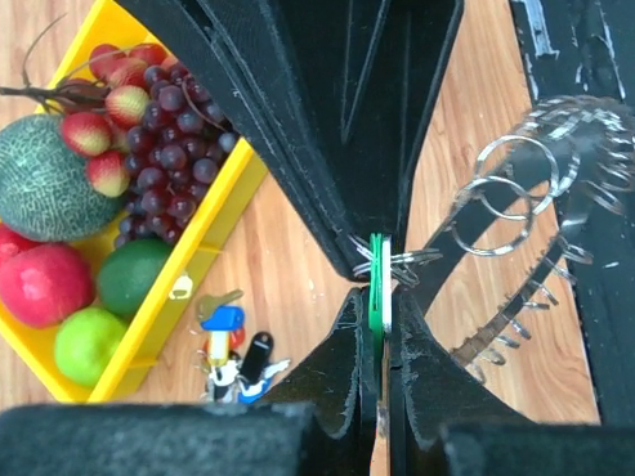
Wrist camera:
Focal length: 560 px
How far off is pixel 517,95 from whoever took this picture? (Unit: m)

Measured from the camera, pixel 517,95 is 0.424 m away.

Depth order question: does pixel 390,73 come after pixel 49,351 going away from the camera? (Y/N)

N.

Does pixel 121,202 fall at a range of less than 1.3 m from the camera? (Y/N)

Y.

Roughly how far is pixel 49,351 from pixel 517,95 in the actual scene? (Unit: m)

The distance separating pixel 49,351 and pixel 517,95 is roughly 0.477 m.

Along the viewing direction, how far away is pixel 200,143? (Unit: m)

From the lens, pixel 200,143 is about 0.464 m away.

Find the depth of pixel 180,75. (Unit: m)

The depth at pixel 180,75 is 0.479 m.

